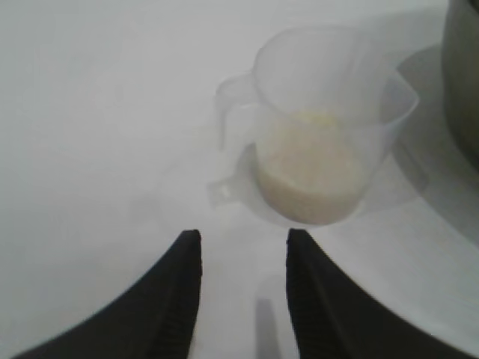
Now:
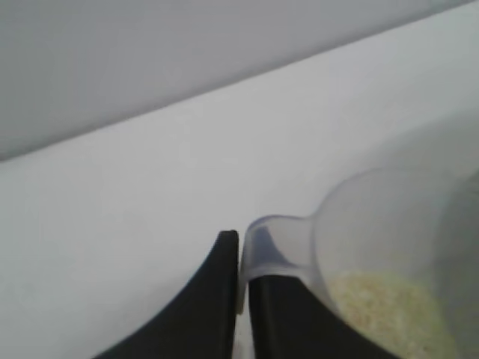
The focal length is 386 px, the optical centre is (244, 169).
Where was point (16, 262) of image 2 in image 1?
[76, 47]
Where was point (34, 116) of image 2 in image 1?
out of view
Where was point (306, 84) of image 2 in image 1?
out of view
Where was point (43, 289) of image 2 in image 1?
[98, 66]
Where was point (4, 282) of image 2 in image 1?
[67, 58]
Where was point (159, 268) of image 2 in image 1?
[186, 69]
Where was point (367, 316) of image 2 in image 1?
[329, 116]
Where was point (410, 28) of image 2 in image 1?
out of view
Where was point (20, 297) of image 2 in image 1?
[81, 68]
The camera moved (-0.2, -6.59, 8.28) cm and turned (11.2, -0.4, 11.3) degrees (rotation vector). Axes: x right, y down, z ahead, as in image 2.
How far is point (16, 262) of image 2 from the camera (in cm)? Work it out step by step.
Same point in image 1: (76, 47)
Lens distortion: small
Corrected for the turn = (76, 47) rotated by (-11.2, 0.4, -11.3) degrees = (72, 159)
Disparity in y = 159 − 262 = -103 px
Pixels from centre = 159 − 169 = -10 px
Depth = (focal length × move down − pixels from centre × move ahead) ÷ disparity = (386 × (-6.59) − (-10) × 8.28) ÷ (-103) = (-2543.74 − (-82.8)) ÷ (-103) = -2460.94 ÷ (-103) = 23.9 cm
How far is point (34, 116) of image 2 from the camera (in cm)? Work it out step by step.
Same point in image 1: out of view, so can't triangulate
Depth ≈ 33.5 cm
